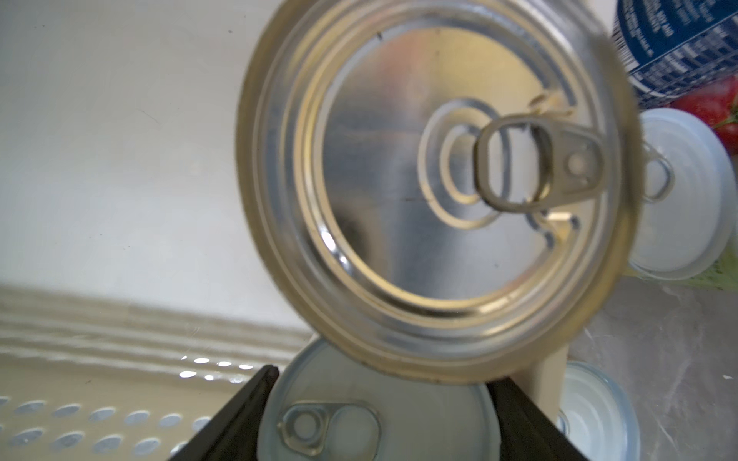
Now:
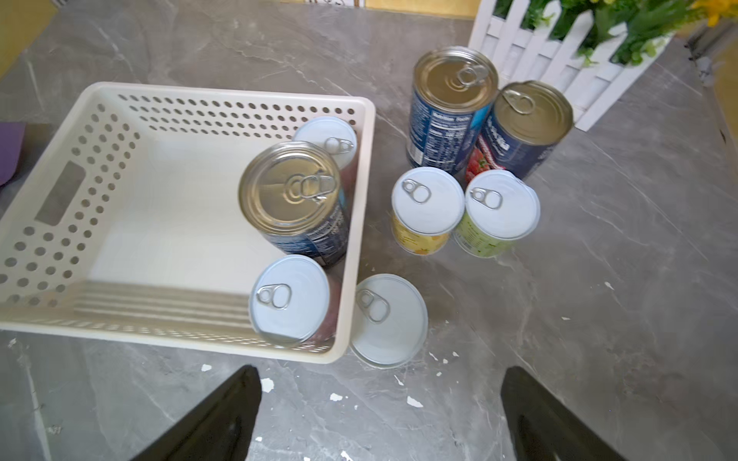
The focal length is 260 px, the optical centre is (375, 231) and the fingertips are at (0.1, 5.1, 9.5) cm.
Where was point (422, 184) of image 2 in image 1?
[658, 153]
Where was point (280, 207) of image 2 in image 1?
[410, 239]
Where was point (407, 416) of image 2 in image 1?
out of view
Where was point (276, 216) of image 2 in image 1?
[397, 279]
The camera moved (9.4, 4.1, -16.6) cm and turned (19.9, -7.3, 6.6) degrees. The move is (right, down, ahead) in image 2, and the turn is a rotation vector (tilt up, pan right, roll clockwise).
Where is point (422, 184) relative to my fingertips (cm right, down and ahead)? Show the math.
In image 1: (658, 153)
Lens distortion: small
Corrected for the turn = (658, 153) rotated by (-19.9, 7.3, -6.6) degrees = (710, 204)
Parallax in x = 710 - 422 = 288 px
Pixels from centre = 710 - 375 = 335 px
Depth = (focal length * move right - pixels from centre * move ahead) / parallax = (260 * 9.4 - 335 * (-16.6)) / 288 = (2444 - (-5561)) / 288 = 8005 / 288 = 27.8 cm
Right of the camera ~ 5.1 cm
Down from the camera ~ -4.7 cm
Offset = (right, down, depth) - fingertips = (5.1, -4.7, 27.8) - (0.1, 5.1, 9.5) = (5.0, -9.8, 18.3) cm
Would the fingertips close on that exact spot? no
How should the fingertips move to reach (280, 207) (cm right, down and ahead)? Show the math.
In image 1: (410, 239)
Lens distortion: small
Corrected for the turn = (410, 239) rotated by (-19.9, 7.3, -6.6) degrees = (455, 329)
Parallax in x = 455 - 280 = 175 px
Pixels from centre = 455 - 375 = 80 px
Depth = (focal length * move right - pixels from centre * move ahead) / parallax = (260 * 9.4 - 80 * (-16.6)) / 175 = (2444 - (-1328)) / 175 = 3772 / 175 = 21.6 cm
Right of the camera = (x - centre x) * depth / focal length = (280 - 375) * 21.6 / 260 = -7.9 cm
Down from the camera = (y - centre y) * depth / focal length = (207 - 231) * 21.6 / 260 = -2.0 cm
Offset = (right, down, depth) - fingertips = (-7.9, -2.0, 21.6) - (0.1, 5.1, 9.5) = (-8.0, -7.1, 12.1) cm
Would the fingertips close on that exact spot? no
